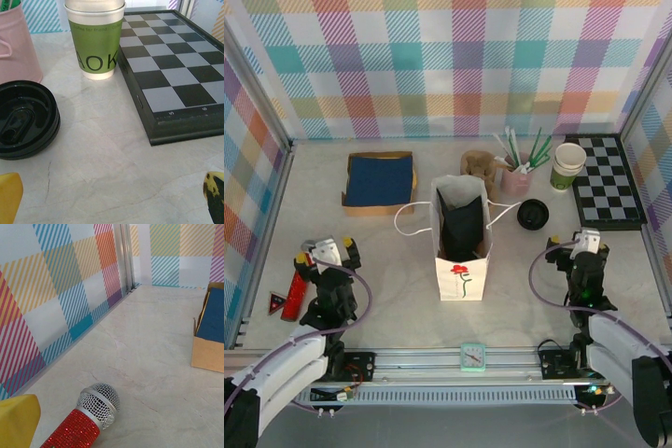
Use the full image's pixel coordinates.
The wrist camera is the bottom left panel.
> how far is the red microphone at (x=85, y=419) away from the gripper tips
0.121 m
